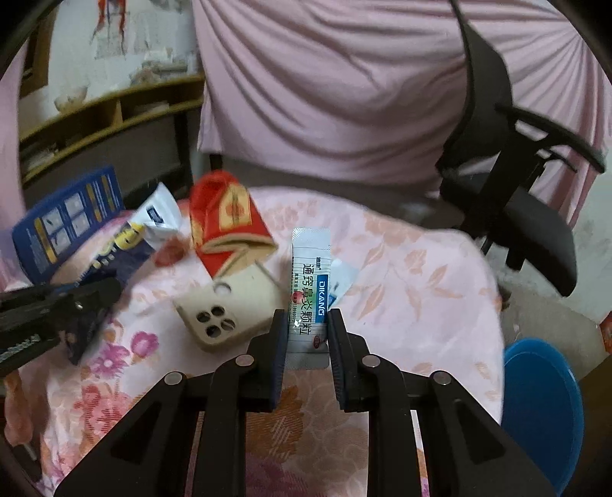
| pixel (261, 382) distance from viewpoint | 7.1 cm |
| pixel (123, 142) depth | 83.9 cm |
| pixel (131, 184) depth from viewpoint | 100.0 cm |
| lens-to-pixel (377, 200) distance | 99.3 cm |
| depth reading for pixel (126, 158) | 90.2 cm |
